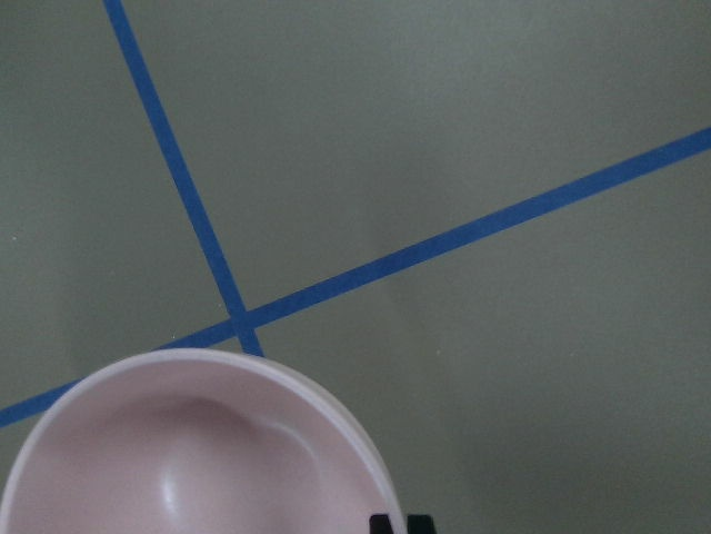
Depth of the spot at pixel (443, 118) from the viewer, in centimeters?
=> 25.7
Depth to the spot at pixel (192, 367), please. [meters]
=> 0.187
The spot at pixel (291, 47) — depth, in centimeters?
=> 26.8
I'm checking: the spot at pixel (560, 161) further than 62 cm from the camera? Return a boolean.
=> false
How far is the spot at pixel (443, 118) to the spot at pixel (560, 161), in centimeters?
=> 6.1
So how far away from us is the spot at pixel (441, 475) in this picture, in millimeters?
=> 263
